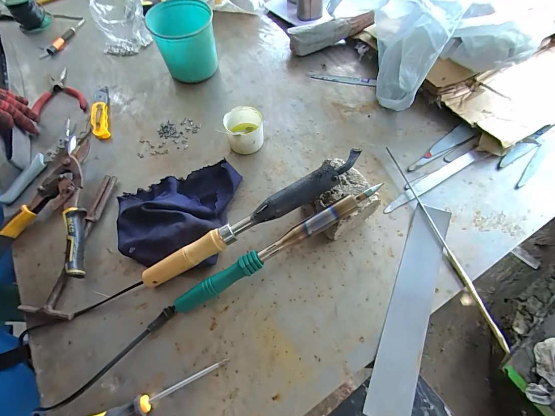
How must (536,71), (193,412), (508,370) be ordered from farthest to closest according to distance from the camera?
(508,370) > (536,71) > (193,412)

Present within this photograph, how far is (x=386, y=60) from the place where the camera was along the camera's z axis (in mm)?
568

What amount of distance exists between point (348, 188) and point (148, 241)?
29.1cm

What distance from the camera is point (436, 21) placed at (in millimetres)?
498

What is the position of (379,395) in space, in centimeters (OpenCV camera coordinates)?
(11.8, 21.8, 33.3)

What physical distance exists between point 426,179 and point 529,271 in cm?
107.6

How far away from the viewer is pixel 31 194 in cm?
50.2

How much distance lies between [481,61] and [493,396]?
102.1 centimetres

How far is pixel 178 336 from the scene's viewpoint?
1.232ft

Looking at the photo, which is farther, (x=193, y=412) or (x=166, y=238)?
(x=166, y=238)

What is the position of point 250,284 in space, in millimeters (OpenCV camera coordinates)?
(-38, 107, 404)

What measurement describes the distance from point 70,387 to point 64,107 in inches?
20.09

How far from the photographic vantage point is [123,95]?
1.928 ft

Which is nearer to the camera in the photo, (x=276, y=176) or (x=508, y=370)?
(x=276, y=176)

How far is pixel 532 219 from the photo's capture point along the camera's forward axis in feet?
1.44

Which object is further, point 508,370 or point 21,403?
point 508,370

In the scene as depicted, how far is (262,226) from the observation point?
442mm

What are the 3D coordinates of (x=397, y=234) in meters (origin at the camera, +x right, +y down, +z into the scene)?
(0.182, 0.040, 0.438)

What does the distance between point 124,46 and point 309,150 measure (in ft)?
1.62

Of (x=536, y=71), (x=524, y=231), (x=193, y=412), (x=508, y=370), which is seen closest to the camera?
(x=193, y=412)

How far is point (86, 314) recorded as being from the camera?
38.9 cm

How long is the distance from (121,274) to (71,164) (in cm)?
20.3

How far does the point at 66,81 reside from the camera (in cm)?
60.6
